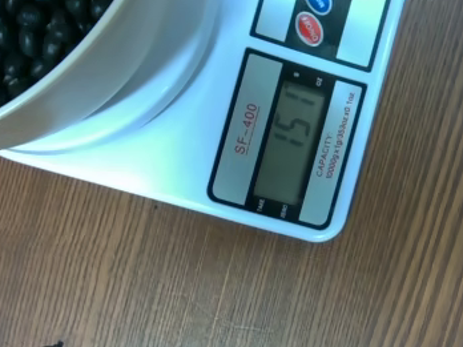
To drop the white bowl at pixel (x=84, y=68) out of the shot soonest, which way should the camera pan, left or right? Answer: right
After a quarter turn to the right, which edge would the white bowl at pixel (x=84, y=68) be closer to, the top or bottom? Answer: top
